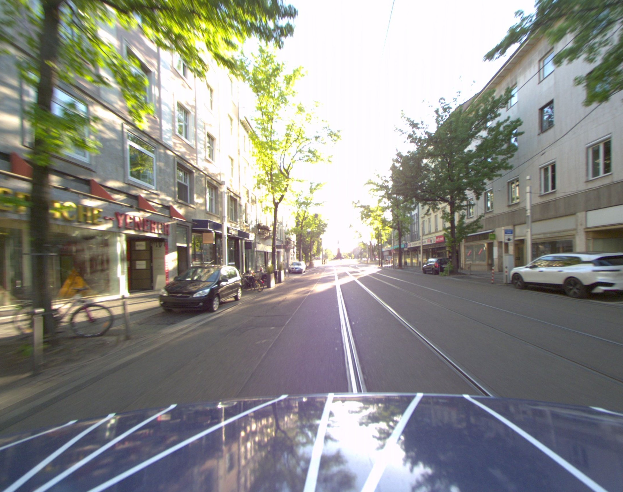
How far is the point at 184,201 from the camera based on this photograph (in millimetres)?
17211

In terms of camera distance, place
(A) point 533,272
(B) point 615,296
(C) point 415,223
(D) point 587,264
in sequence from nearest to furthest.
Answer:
(B) point 615,296, (D) point 587,264, (A) point 533,272, (C) point 415,223

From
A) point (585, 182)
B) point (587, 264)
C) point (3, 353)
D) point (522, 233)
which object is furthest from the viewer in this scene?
point (522, 233)

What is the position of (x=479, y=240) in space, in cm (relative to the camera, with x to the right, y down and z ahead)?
(1849, -56, 2738)

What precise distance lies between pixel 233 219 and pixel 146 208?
41.2 feet

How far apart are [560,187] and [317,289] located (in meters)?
16.2

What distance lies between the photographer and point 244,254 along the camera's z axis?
26.1m

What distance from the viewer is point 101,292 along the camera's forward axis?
1453cm

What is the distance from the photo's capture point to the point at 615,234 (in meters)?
13.0

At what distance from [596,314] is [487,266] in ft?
59.6

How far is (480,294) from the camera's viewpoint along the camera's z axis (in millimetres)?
10909

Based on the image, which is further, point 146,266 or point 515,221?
point 515,221

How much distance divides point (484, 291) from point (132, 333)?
44.8ft

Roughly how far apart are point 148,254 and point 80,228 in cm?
458

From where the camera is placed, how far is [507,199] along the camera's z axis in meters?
20.3

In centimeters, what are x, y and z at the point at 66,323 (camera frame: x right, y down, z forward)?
(-496, 160, 569)

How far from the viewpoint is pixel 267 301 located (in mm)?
11238

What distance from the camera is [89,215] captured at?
406 inches

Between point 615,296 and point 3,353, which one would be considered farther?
point 615,296

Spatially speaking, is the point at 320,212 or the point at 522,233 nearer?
the point at 522,233

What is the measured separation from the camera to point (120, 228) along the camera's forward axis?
11.7 meters

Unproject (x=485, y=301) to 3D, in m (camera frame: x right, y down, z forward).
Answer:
(6.56, 2.08, 9.25)

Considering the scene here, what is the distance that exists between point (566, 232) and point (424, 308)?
13.6 metres
